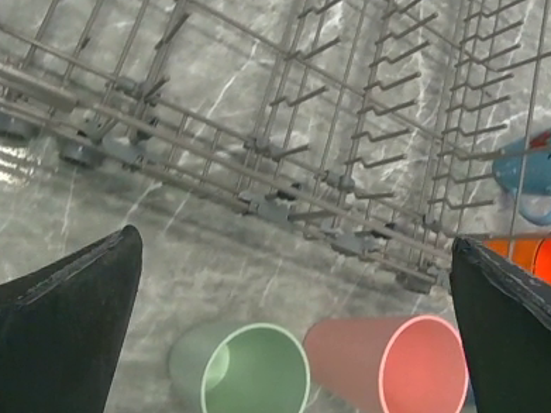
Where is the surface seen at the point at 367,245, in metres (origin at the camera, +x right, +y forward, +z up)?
(0.074, 0.442, -0.031)

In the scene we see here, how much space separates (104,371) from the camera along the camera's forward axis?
5.14 inches

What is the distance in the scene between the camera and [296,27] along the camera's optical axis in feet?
1.712

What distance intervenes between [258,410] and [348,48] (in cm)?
35.1

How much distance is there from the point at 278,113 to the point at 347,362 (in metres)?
0.226

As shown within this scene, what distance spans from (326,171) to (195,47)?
159 millimetres

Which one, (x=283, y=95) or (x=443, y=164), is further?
(x=443, y=164)

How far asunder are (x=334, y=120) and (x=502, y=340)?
44.2cm

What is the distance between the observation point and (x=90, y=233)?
421 mm

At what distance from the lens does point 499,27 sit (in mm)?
666

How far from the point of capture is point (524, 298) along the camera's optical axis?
9.7cm

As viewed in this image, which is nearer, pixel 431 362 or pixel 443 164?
pixel 431 362

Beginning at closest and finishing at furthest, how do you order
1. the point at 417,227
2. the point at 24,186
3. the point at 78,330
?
the point at 78,330, the point at 24,186, the point at 417,227

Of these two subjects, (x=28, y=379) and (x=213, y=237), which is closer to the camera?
(x=28, y=379)

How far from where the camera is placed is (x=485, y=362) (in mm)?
117

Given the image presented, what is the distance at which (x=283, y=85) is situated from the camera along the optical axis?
50.6 centimetres

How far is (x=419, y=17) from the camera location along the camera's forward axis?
60.0 centimetres

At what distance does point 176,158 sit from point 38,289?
357mm

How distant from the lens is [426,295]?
57.2cm

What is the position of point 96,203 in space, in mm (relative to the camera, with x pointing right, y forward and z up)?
(-133, 425, 3)

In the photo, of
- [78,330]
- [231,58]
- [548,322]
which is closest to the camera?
[548,322]

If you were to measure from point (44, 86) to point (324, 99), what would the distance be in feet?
1.017

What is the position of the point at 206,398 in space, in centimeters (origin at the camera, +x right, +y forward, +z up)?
(-5.3, 44.0, -14.8)
